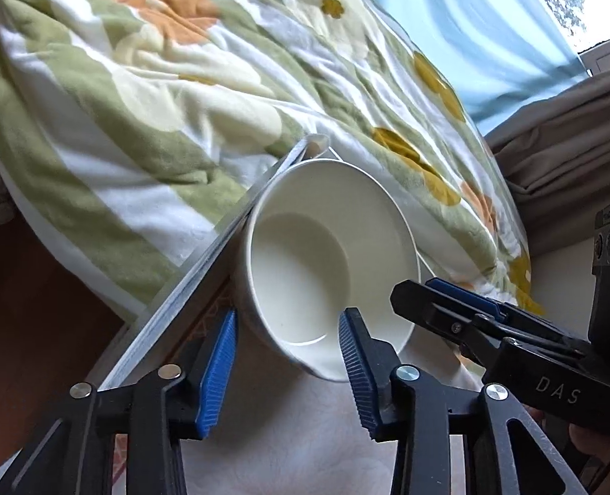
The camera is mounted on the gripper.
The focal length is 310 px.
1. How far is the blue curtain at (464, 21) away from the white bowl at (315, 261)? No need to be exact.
Approximately 122 cm.
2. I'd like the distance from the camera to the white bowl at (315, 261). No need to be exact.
The white bowl at (315, 261) sits about 19 cm away.
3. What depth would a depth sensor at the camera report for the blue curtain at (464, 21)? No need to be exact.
Estimated at 81 cm.
